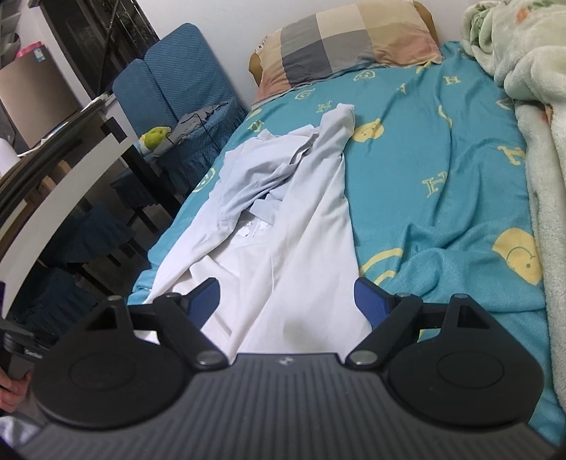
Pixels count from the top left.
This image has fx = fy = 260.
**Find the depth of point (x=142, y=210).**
I'd say 1462 mm.

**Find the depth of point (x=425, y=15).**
I'd say 719 mm.

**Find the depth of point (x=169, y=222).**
I'd say 1504 mm.

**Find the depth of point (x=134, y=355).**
I'd say 52 mm.

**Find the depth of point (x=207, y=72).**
I'd say 1196 mm.

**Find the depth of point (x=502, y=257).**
I'd say 202 mm.

